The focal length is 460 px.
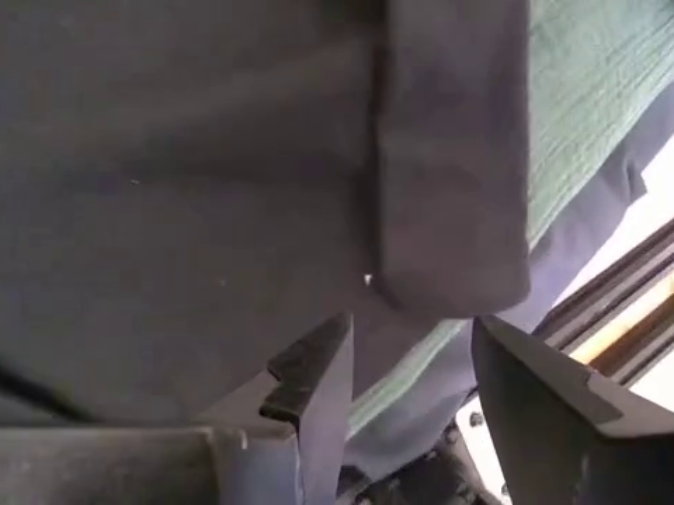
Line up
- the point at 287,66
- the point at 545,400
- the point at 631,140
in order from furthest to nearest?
the point at 631,140 > the point at 287,66 > the point at 545,400

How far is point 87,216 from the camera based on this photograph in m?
0.16

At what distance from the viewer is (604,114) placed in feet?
0.60

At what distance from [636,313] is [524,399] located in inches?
10.85

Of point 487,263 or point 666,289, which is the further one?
point 666,289

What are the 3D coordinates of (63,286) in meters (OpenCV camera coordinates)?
(-0.092, 0.012, 0.160)

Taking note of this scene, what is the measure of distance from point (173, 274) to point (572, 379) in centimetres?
13.6

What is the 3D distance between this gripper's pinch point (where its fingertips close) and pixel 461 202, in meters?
0.07

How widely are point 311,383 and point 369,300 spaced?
0.10 metres

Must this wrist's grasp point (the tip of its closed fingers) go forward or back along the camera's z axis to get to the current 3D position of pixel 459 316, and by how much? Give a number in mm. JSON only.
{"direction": "forward", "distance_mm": 64}

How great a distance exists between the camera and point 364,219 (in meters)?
0.17

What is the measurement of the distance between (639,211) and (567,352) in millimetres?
105

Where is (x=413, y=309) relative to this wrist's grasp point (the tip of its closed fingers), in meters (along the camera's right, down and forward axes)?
(0.011, 0.003, 0.066)

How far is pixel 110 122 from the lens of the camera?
15.2cm

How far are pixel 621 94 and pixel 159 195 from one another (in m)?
0.19

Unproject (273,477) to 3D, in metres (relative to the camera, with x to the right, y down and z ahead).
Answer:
(-0.007, 0.024, 0.048)

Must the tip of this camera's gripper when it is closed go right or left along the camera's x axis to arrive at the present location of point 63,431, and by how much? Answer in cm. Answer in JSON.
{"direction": "left", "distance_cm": 3.9}

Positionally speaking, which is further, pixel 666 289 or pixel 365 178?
pixel 666 289

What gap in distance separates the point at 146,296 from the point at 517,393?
0.434 feet

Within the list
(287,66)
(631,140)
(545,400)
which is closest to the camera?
(545,400)

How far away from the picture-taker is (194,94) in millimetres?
156

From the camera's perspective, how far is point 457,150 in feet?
0.52

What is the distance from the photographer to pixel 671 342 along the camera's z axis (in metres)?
0.30

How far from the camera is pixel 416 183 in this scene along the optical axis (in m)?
0.16

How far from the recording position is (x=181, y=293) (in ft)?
0.55

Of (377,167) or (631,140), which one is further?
(631,140)

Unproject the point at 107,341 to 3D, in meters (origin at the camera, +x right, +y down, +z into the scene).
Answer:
(-0.080, 0.031, 0.165)
